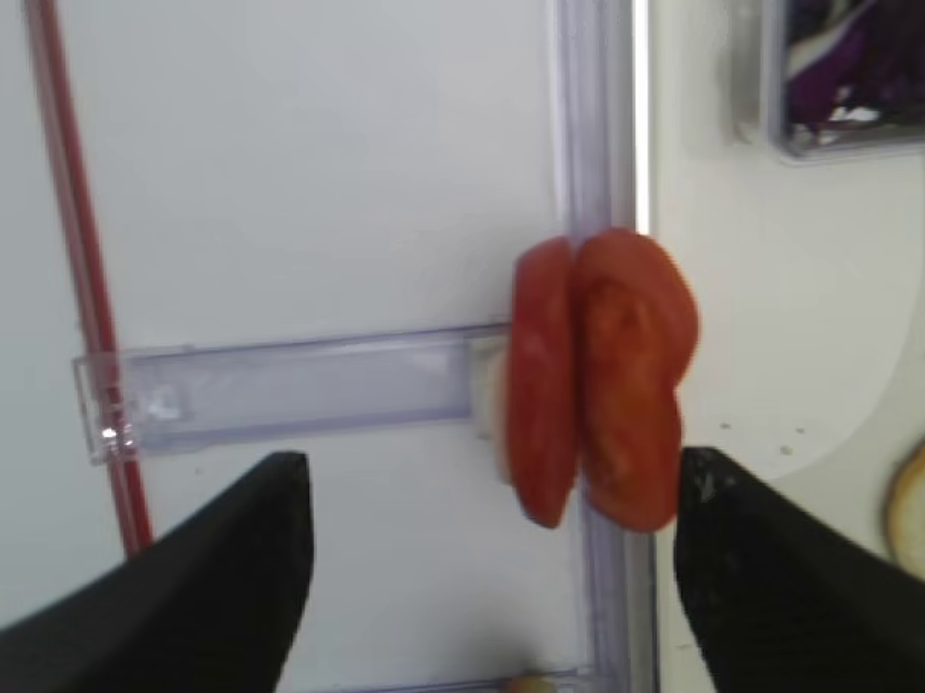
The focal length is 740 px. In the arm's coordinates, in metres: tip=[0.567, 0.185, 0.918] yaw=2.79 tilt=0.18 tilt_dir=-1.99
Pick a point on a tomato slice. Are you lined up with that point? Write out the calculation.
Tomato slice: at (540, 419)
Going straight down, the gripper lands at: (485, 364)
Error right in the picture ≈ 0.014 m
Error up in the picture ≈ -0.011 m
Picture right, in the arm's axes = (cos(yaw), sin(yaw)) = (cos(2.79), sin(2.79)) = (-0.939, 0.344)
Picture up, in the arm's axes = (-sin(yaw), cos(yaw)) = (-0.344, -0.939)
Move = error right * picture right + error up * picture up = 0.014 * (-0.939, 0.344) + (-0.011) * (-0.344, -0.939) = (-0.009, 0.015) m
New position = tip + move = (0.567, 0.185) + (-0.009, 0.015) = (0.558, 0.200) m
Length of the move = sqrt((-0.009)^2 + 0.015^2) = 0.017 m
Lined up (within 0.02 m)? 0.017 < 0.02, so yes
